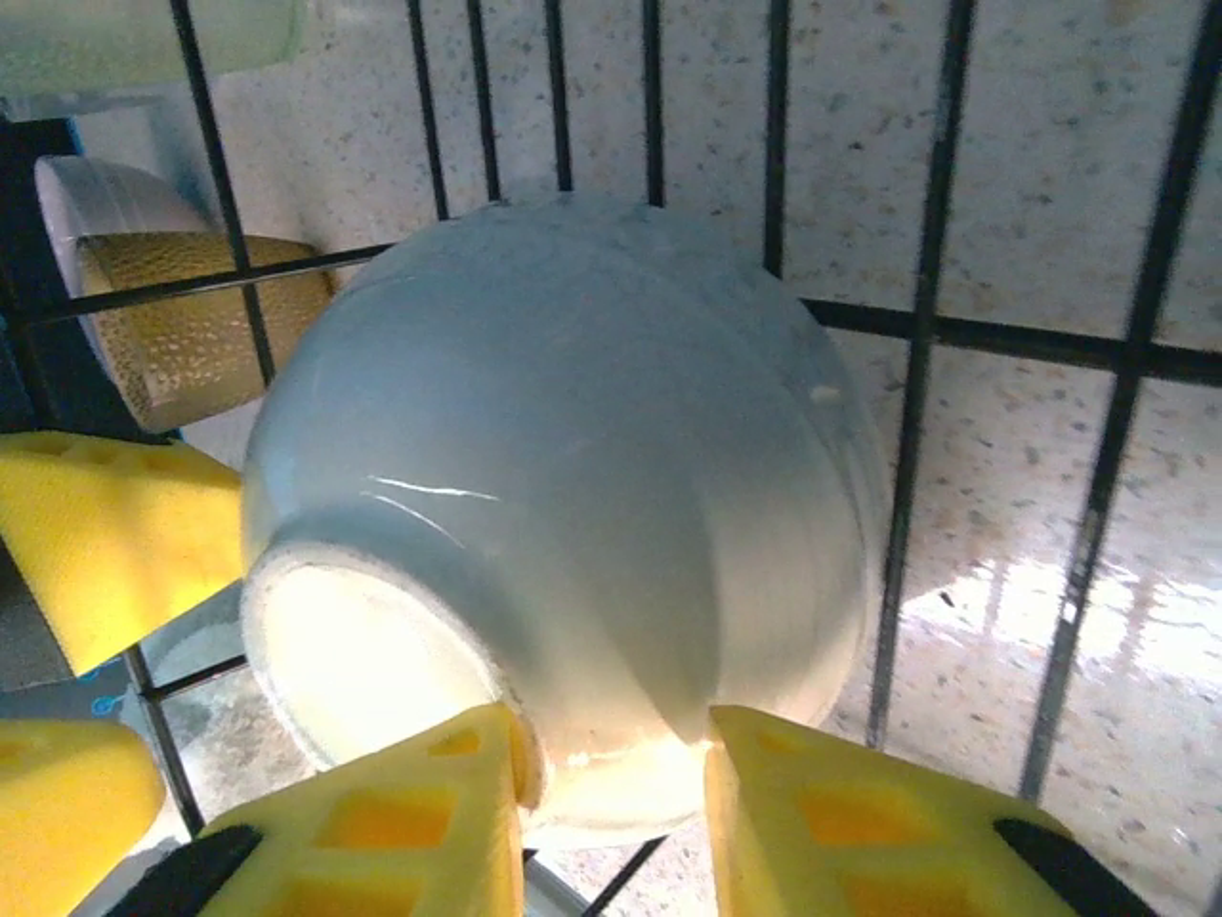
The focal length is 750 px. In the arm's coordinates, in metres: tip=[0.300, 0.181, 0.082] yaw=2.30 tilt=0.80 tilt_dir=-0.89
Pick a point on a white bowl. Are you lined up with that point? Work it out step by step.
White bowl: at (573, 459)
Spot straight below the gripper: (649, 726)
Gap right in the image: about -0.015 m
Gap up in the image: about 0.033 m
Image right, in the arm's axes = (cos(yaw), sin(yaw)) = (cos(2.30), sin(2.30)) = (-0.666, 0.746)
Image up, in the arm's axes = (-sin(yaw), cos(yaw)) = (-0.746, -0.666)
Move = gap right * image right + gap up * image up = -0.015 * (-0.666, 0.746) + 0.033 * (-0.746, -0.666) = (-0.015, -0.033) m
New position = tip + move = (0.300, 0.181) + (-0.015, -0.033) = (0.285, 0.148) m
Distance to move = sqrt((-0.015)^2 + (-0.033)^2) = 0.036 m
Lined up (within 0.02 m)? 0.036 >= 0.02, so no
